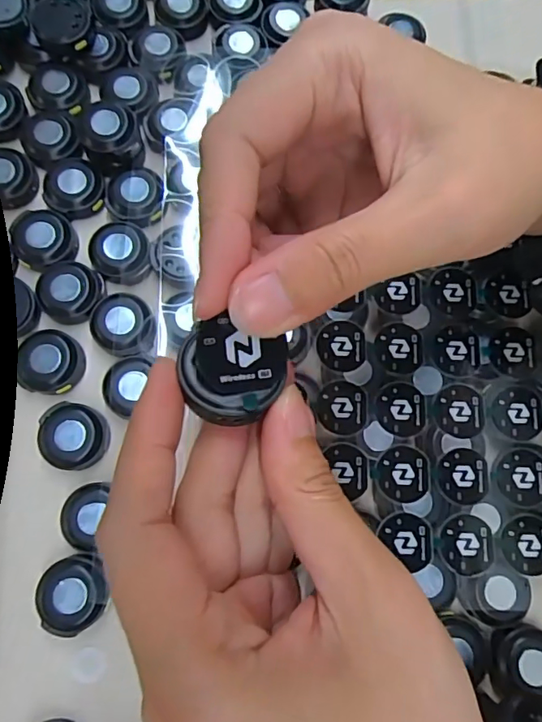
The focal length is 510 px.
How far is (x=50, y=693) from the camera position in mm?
215

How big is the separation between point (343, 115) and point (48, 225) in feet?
0.56

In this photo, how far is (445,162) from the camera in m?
0.13

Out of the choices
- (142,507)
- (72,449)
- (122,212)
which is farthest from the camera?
(122,212)

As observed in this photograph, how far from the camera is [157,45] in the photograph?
0.894ft

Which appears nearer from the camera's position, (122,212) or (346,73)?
(346,73)

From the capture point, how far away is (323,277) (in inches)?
4.93

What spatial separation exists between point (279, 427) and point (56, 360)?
5.51 inches

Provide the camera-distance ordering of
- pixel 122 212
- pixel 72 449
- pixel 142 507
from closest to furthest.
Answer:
pixel 142 507, pixel 72 449, pixel 122 212

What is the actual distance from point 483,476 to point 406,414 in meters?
0.04

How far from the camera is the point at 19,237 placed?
24.6cm

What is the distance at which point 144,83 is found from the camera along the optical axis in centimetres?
26.8

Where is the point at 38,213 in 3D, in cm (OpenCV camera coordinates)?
(-11.4, -7.2, 24.9)

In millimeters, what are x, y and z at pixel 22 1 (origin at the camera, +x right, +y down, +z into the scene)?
(-128, -185, 261)

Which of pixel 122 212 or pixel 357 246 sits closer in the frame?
pixel 357 246

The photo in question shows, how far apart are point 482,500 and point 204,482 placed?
5.80 inches

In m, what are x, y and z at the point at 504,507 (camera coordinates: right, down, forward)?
(0.104, 0.065, 0.226)

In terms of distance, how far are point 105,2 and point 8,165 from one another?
110 millimetres

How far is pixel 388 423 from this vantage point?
0.760ft

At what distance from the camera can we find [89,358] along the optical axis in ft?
0.79

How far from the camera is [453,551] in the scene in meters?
0.22

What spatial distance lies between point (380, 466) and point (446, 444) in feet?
0.11

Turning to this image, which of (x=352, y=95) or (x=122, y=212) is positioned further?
(x=122, y=212)
